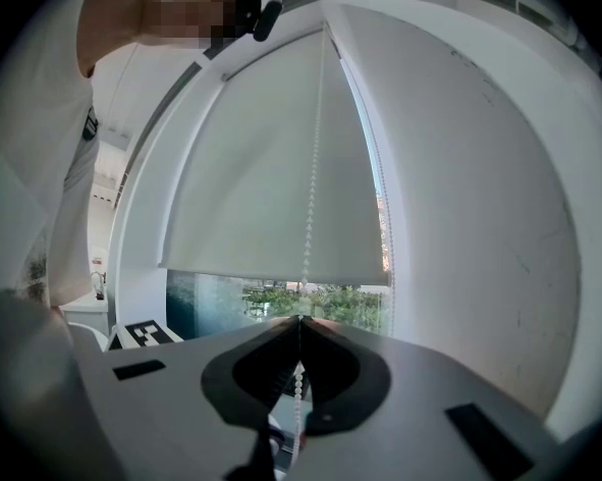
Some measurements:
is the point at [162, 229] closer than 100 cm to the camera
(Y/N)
Y
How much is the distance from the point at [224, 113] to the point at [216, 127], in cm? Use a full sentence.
The distance of the point at [224, 113] from the point at [216, 127] is about 8.8 cm.
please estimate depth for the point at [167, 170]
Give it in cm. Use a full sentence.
The point at [167, 170] is at a depth of 52.4 cm.
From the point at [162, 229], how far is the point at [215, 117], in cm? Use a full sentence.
Measured in 3D, the distance from the point at [162, 229] to the point at [215, 117] is 56.1 cm.
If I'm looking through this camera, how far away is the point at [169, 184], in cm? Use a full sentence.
Seen from the camera, the point at [169, 184] lies at a depth of 53.9 cm.
